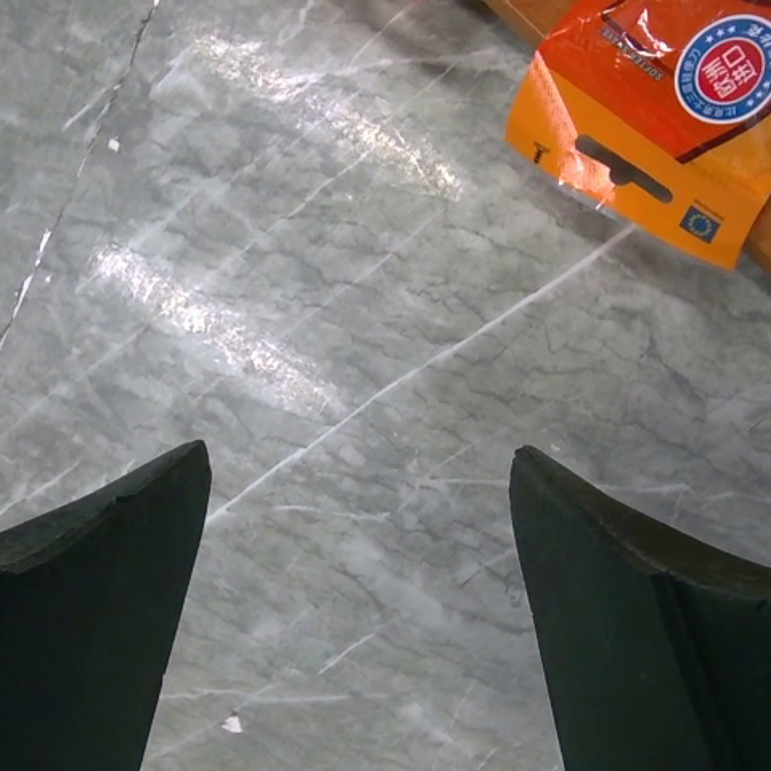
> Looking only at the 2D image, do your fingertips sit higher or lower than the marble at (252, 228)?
Lower.
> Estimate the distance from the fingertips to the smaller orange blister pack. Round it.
12 cm.
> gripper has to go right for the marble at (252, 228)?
Nope.
